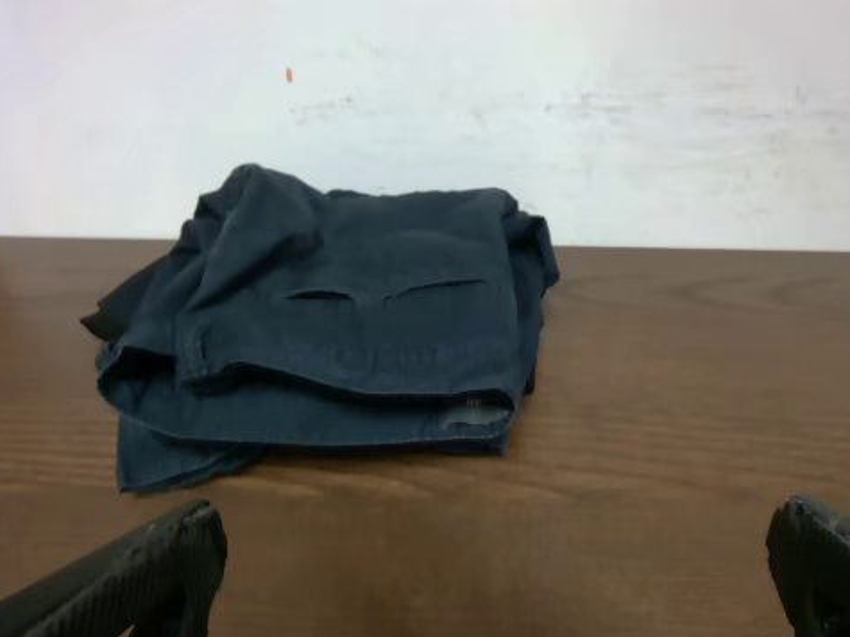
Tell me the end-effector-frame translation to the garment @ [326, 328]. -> 91 mm left; 66 mm down; 204 mm forward
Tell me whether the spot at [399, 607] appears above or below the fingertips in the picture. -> below
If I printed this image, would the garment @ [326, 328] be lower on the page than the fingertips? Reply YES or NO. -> NO
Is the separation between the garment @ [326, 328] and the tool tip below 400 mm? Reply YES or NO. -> YES
